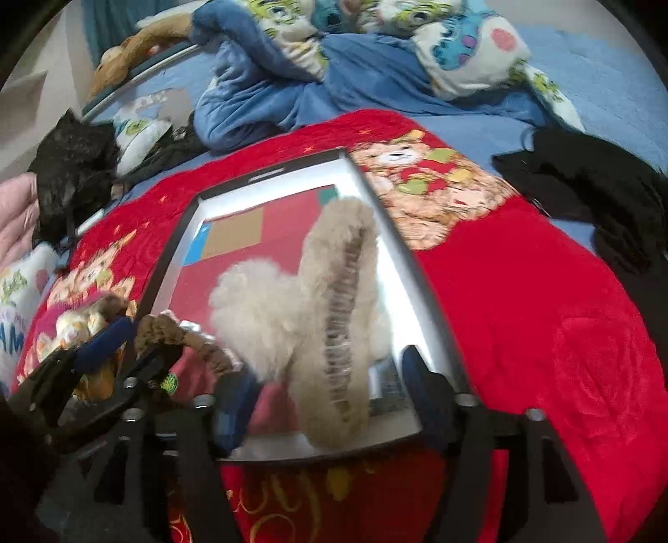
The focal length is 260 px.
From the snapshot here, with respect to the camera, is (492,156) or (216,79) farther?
(216,79)

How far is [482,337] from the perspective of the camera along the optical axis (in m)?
0.140

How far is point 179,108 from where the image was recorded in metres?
0.821

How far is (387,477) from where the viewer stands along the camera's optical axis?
0.097 metres

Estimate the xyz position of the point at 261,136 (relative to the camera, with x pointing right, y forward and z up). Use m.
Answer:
(-0.200, 0.613, 0.409)

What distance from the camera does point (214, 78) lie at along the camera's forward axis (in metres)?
0.581

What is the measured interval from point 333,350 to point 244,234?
0.634 ft

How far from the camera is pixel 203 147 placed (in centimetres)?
71.1

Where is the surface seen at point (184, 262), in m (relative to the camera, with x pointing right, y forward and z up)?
(-0.165, 0.251, 0.023)

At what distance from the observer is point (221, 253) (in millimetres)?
248

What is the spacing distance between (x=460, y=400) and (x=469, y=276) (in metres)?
0.123

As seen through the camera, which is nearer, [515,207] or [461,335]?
[461,335]

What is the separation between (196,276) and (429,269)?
0.214m

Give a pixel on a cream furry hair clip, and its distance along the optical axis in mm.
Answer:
(329, 301), 123 mm

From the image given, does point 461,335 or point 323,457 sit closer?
point 323,457

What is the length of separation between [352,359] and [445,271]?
111 millimetres

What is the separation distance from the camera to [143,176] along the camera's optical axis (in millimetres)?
691

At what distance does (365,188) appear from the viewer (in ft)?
0.774
